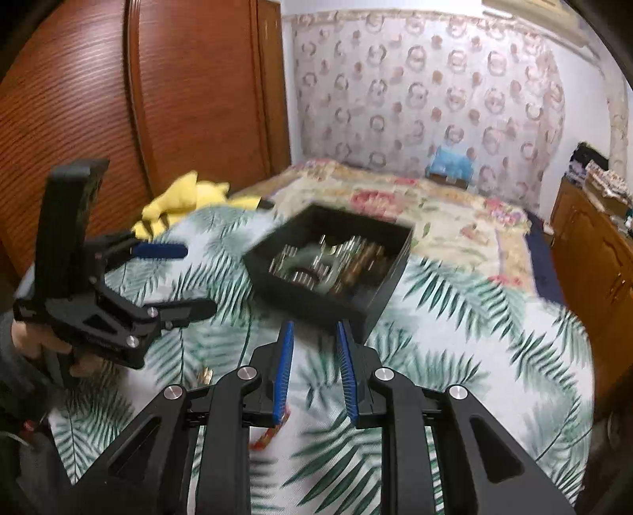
1. Judging from the image, how far is the point at <256, 345> from the floral bedspread at <447, 221>?
(A) 963 millimeters (B) 1414 millimeters (C) 2076 millimeters
(A)
2. Tell me the distance from the viewpoint to the point at <256, 345>.
(A) 211 millimeters (B) 367 millimeters
(A)
3. What's the z-distance of the floral bedspread at <447, 221> from the camera?
(A) 1621 millimeters (B) 5170 millimeters (C) 908 millimeters (D) 2895 millimeters
(C)
4. Please compare the point at <339, 126> and the point at <179, 116> and say which is nearer to the camera.
(A) the point at <179, 116> (B) the point at <339, 126>
(A)
5. Who is nearer to the camera, the point at <454, 131> or the point at <474, 342>?
(A) the point at <454, 131> (B) the point at <474, 342>
(B)
6. How far does the camera sit from the point at <306, 182>?
(A) 1220 millimeters (B) 3047 millimeters (C) 1928 millimeters (D) 772 millimeters
(A)
7. Camera-to-point at <118, 302> range?
(A) 112 millimeters (B) 187 millimeters (C) 67 millimeters
(A)
8. I want to know how far the point at <339, 126> is from the point at <474, 342>.
(A) 4426 millimeters (B) 2161 millimeters
(B)
